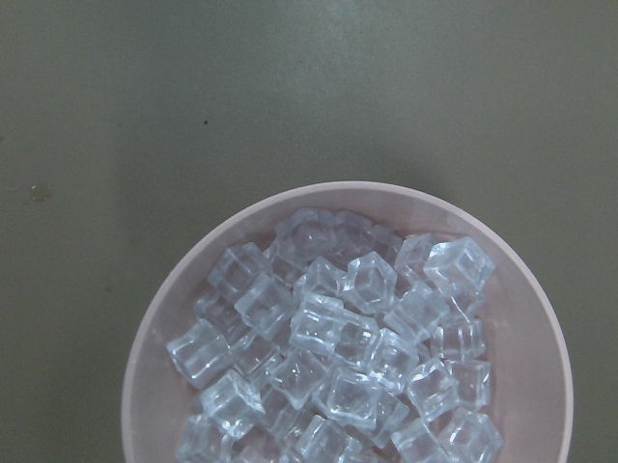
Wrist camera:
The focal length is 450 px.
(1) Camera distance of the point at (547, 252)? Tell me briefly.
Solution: The depth of the point at (547, 252) is 30.6 cm.
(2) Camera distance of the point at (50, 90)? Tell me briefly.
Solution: The depth of the point at (50, 90) is 28.4 cm.
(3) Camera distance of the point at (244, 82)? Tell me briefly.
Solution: The depth of the point at (244, 82) is 29.3 cm.
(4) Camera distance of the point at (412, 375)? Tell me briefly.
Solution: The depth of the point at (412, 375) is 23.7 cm.
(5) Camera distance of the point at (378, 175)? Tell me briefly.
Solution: The depth of the point at (378, 175) is 29.8 cm.
